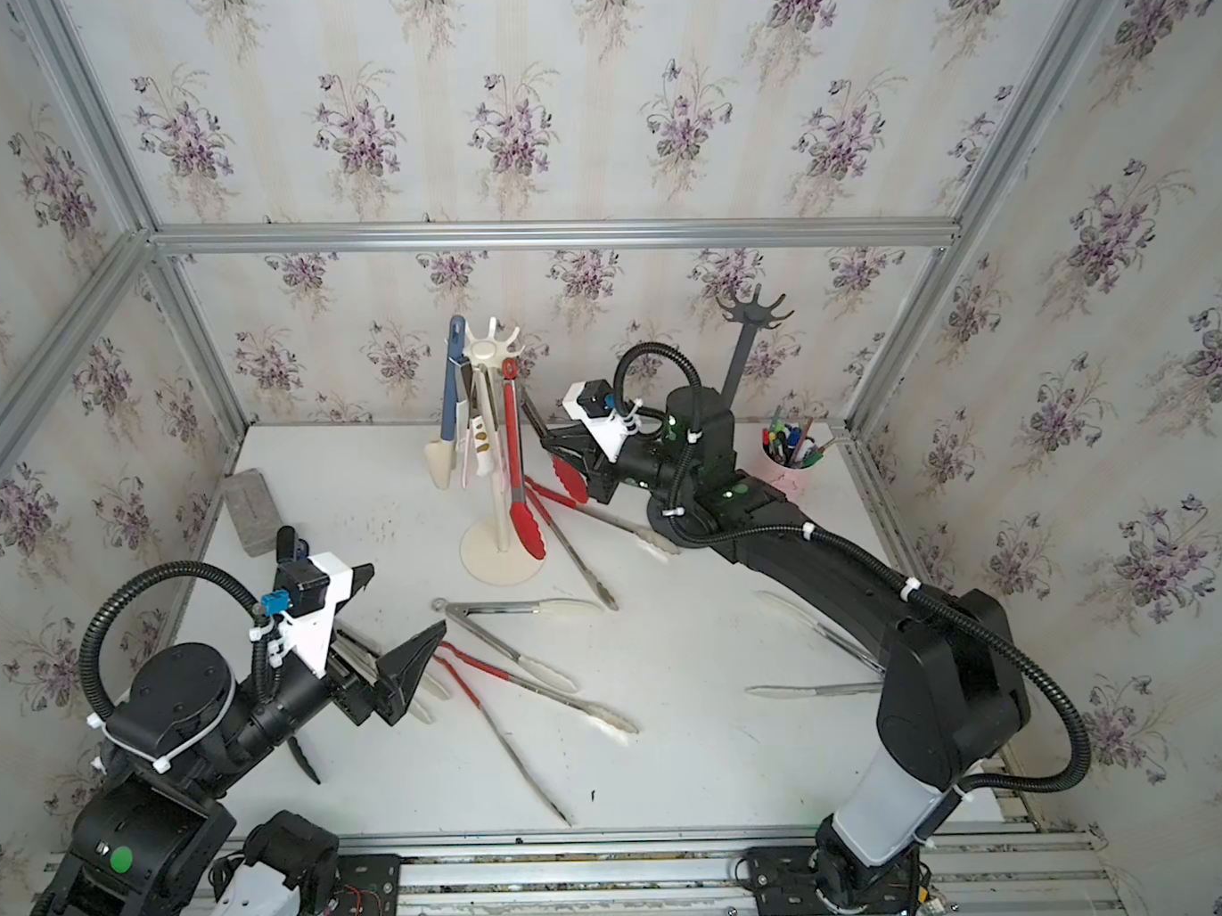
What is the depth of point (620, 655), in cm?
93.8
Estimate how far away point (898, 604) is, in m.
0.50
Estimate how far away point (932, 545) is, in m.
1.08
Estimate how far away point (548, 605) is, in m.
0.96
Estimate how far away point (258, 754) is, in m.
0.48
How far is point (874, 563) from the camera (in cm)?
53.8
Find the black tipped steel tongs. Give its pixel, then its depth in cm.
(296, 747), 82.6 cm
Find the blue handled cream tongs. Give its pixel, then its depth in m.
(437, 458), 0.867 m
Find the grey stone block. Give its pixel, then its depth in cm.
(257, 519), 105.1 cm
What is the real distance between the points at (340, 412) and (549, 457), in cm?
59.9
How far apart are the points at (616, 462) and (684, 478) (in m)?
0.09
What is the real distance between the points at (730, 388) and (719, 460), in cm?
26.1
